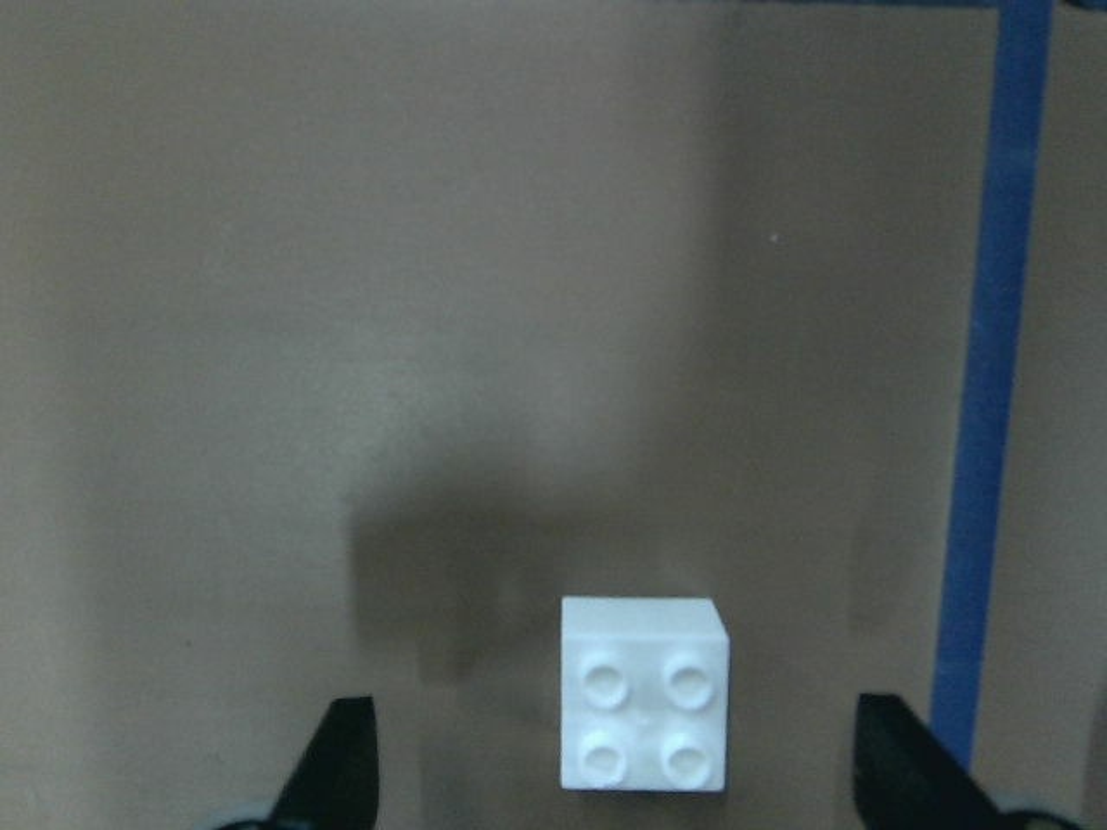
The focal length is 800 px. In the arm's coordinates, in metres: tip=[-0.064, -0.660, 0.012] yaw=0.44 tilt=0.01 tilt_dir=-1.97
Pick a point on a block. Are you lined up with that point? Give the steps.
Block: pixel (644, 657)
Going straight down, the gripper lands at: (620, 705)
Error right in the image ~ 0.005 m
Error up in the image ~ 0.010 m
Image right, in the arm's axes = (cos(yaw), sin(yaw)) = (cos(0.44), sin(0.44)) = (0.905, 0.426)
Image up, in the arm's axes = (-sin(yaw), cos(yaw)) = (-0.426, 0.905)
Move = error right * image right + error up * image up = 0.005 * (0.905, 0.426) + 0.010 * (-0.426, 0.905) = (0.000, 0.011) m
New position = tip + move = (-0.064, -0.660) + (0.000, 0.011) = (-0.064, -0.649) m
Distance to move = sqrt(0.000**2 + 0.011**2) = 0.011 m
Lined up (within 0.02 m)? 0.011 < 0.02, so yes
